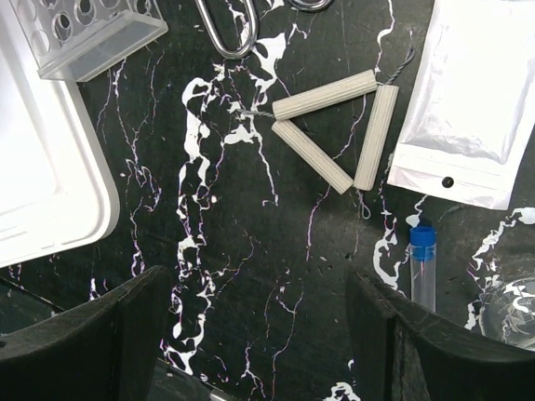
If we cropped this photo down to only its left half, would the white pouch still be in it?
1: yes 2: no
2
When a scanner sweeps this picture from top to bottom, does it reach the white pouch later than the blue cap @ x=421, y=233?
1: no 2: yes
1
